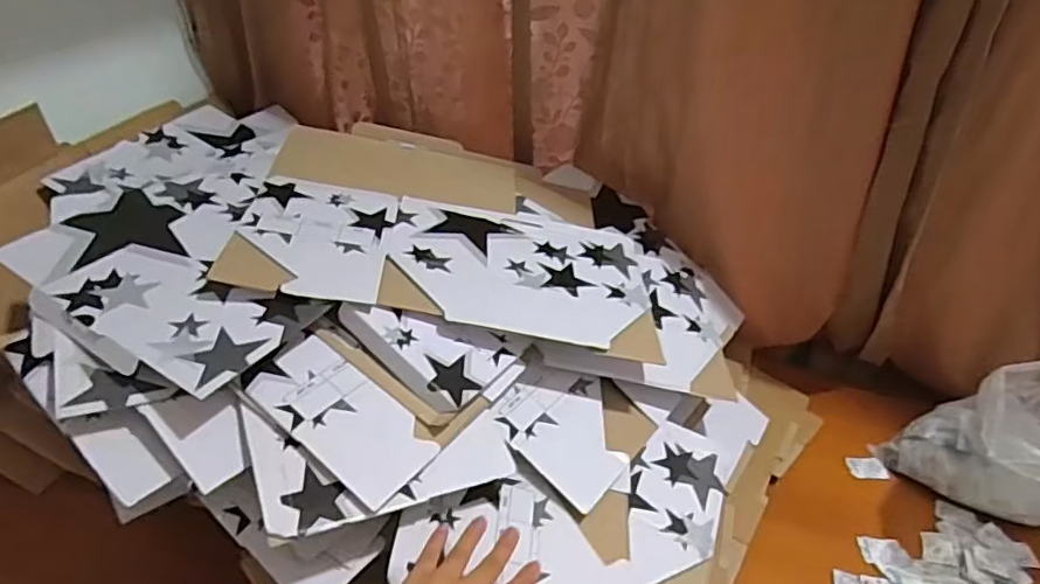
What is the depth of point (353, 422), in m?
0.538
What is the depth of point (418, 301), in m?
0.676
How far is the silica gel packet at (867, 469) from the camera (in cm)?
77.1
